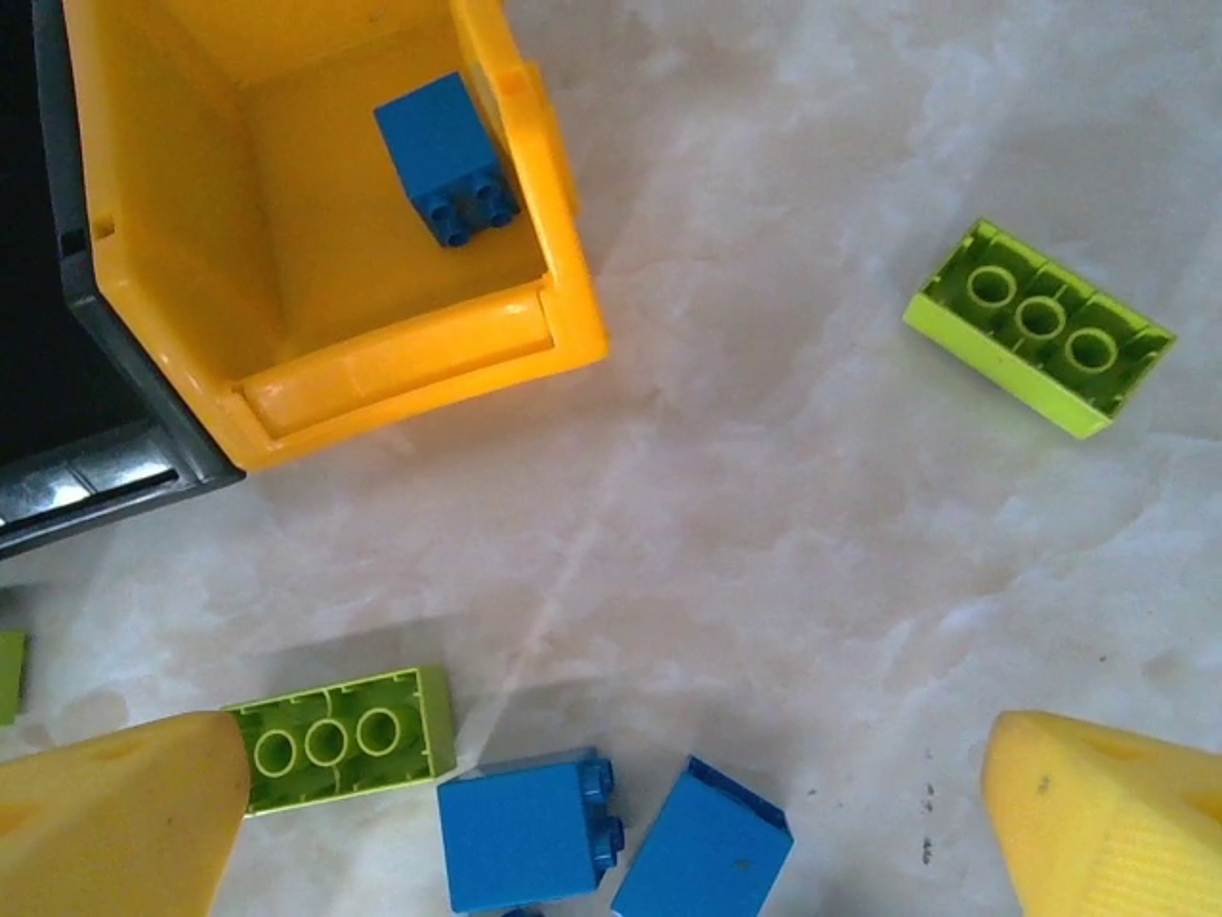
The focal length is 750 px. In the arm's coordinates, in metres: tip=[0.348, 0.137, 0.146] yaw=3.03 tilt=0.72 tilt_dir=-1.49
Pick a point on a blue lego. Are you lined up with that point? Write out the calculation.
Blue lego: pixel (434, 134)
Spot straight below the gripper: (690, 699)
Gap right in the image ~ -0.074 m
Gap up in the image ~ 0.175 m
Image right, in the arm's axes = (cos(yaw), sin(yaw)) = (cos(3.03), sin(3.03)) = (-0.994, 0.111)
Image up, in the arm's axes = (-sin(yaw), cos(yaw)) = (-0.111, -0.994)
Move = gap right * image right + gap up * image up = -0.074 * (-0.994, 0.111) + 0.175 * (-0.111, -0.994) = (0.054, -0.182) m
Target = tip + move = (0.348, 0.137) + (0.054, -0.182) = (0.402, -0.045) m
Length of the move = sqrt(0.054**2 + (-0.182)**2) = 0.190 m
Lined up (within 0.02 m)? 0.190 >= 0.02, so no
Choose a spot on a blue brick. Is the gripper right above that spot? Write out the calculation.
Blue brick: pixel (531, 835)
Spot straight below the gripper: (690, 699)
Gap right in the image ~ -0.040 m
Gap up in the image ~ -0.033 m
Image right, in the arm's axes = (cos(yaw), sin(yaw)) = (cos(3.03), sin(3.03)) = (-0.994, 0.111)
Image up, in the arm's axes = (-sin(yaw), cos(yaw)) = (-0.111, -0.994)
Move = gap right * image right + gap up * image up = -0.040 * (-0.994, 0.111) + (-0.033) * (-0.111, -0.994) = (0.043, 0.028) m
Target = tip + move = (0.348, 0.137) + (0.043, 0.028) = (0.391, 0.165) m
Length of the move = sqrt(0.043**2 + 0.028**2) = 0.051 m
Lined up (within 0.02 m)? 0.051 >= 0.02, so no
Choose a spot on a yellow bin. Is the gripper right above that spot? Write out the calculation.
Yellow bin: pixel (270, 262)
Spot straight below the gripper: (690, 699)
Gap right in the image ~ -0.146 m
Gap up in the image ~ 0.152 m
Image right, in the arm's axes = (cos(yaw), sin(yaw)) = (cos(3.03), sin(3.03)) = (-0.994, 0.111)
Image up, in the arm's axes = (-sin(yaw), cos(yaw)) = (-0.111, -0.994)
Move = gap right * image right + gap up * image up = -0.146 * (-0.994, 0.111) + 0.152 * (-0.111, -0.994) = (0.128, -0.167) m
Target = tip + move = (0.348, 0.137) + (0.128, -0.167) = (0.476, -0.030) m
Length of the move = sqrt(0.128**2 + (-0.167)**2) = 0.210 m
Lined up (within 0.02 m)? 0.210 >= 0.02, so no
